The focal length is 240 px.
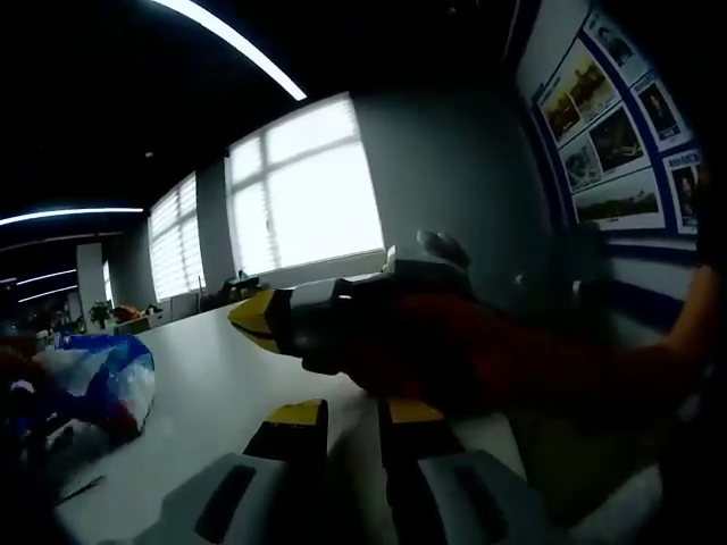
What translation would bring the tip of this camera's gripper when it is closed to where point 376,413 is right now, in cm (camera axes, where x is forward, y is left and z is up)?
(1.7, -1.3, -3.1)

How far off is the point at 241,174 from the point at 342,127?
4.406 ft

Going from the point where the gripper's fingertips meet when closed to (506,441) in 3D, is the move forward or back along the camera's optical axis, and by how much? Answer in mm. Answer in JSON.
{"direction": "back", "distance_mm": 37}

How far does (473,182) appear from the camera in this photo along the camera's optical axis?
1.698 metres

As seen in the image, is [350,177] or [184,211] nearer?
[350,177]

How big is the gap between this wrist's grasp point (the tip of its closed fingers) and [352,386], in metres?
0.066

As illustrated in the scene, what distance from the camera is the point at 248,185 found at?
94.65 inches

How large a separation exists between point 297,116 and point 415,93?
1.306m

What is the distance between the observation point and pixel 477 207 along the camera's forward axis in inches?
67.91

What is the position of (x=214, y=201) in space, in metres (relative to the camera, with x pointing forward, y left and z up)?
(2.518, 1.860, 1.113)

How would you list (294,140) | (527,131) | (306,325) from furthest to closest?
1. (294,140)
2. (527,131)
3. (306,325)

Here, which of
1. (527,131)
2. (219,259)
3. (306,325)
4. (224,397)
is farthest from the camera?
(219,259)

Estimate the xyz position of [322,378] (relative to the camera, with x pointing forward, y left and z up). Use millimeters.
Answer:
(209, 35, -82)

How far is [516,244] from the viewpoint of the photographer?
167.4cm

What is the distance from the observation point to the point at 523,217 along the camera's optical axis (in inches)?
63.44

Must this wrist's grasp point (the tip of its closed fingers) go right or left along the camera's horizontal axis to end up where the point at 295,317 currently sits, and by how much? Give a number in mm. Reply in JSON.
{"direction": "left", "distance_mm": 38}

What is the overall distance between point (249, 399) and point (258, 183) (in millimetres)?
2739

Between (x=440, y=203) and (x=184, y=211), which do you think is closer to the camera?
(x=440, y=203)

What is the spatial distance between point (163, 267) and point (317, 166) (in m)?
3.217

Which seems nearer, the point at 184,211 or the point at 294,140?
the point at 294,140

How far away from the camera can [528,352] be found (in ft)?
0.385

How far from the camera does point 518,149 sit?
149.6 cm

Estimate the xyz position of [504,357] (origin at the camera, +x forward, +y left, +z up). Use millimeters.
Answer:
(118, -85, -40)

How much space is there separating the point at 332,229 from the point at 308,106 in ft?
4.948

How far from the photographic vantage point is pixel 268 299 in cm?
15.9

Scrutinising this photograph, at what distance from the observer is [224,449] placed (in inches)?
4.35

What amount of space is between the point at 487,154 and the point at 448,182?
0.469 meters
